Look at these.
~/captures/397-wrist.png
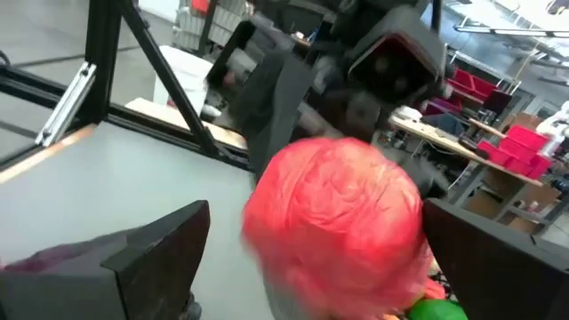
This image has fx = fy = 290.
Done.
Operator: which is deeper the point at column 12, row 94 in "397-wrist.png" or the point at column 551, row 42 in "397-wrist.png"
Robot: My answer is the point at column 551, row 42 in "397-wrist.png".
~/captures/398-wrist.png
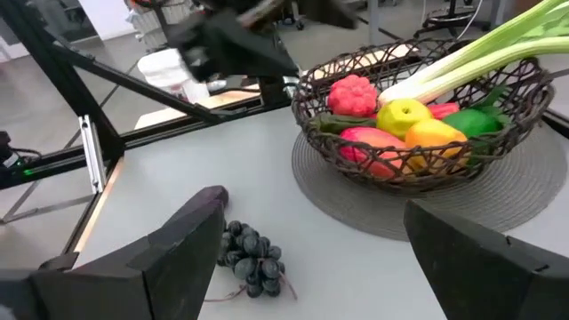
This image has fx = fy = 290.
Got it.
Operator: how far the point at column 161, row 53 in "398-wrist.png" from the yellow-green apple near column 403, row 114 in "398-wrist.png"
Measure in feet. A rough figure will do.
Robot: 7ft
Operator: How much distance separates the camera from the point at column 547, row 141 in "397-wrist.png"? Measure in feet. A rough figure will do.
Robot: Approximately 8ft.
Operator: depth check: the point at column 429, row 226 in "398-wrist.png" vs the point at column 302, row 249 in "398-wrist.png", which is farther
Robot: That's the point at column 302, row 249 in "398-wrist.png".
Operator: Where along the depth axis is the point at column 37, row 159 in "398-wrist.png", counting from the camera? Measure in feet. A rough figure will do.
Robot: I'd estimate 2ft.
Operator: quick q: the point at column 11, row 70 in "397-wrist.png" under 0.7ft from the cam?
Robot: no
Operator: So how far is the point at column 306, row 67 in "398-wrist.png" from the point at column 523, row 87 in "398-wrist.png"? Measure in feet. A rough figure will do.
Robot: Roughly 8ft in a straight line.
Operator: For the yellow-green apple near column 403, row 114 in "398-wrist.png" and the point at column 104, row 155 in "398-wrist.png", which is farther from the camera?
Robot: The point at column 104, row 155 in "398-wrist.png" is farther.
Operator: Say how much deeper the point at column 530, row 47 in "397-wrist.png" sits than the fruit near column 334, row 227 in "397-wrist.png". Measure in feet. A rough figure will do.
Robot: About 13ft further away.
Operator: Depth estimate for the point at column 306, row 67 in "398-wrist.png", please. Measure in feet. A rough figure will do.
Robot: 9ft or so.
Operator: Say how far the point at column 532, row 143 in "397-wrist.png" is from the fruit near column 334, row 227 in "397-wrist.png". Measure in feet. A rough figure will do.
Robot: Roughly 10ft.
